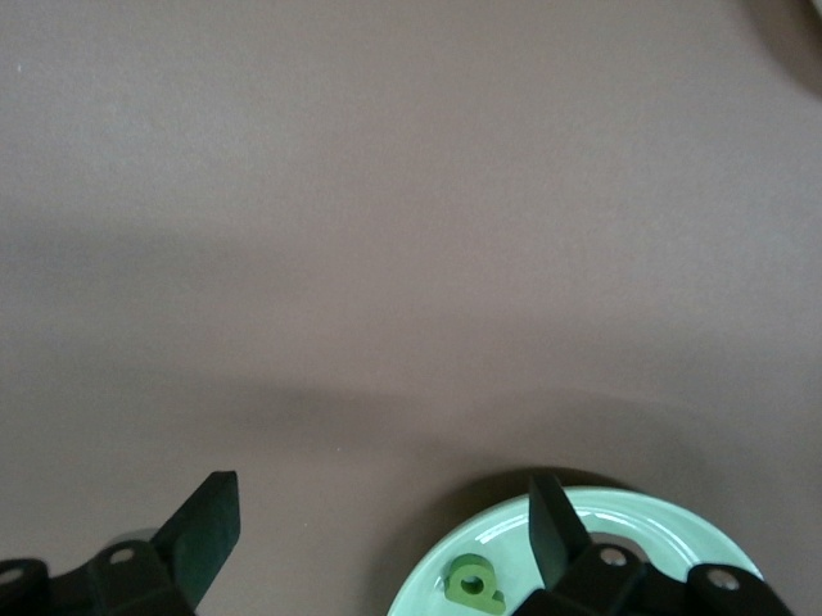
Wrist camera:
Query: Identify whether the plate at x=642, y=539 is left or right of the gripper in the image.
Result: right
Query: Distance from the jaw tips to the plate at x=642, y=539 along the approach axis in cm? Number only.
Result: 8.2
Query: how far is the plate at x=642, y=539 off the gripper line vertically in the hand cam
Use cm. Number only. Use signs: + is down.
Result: 6.0
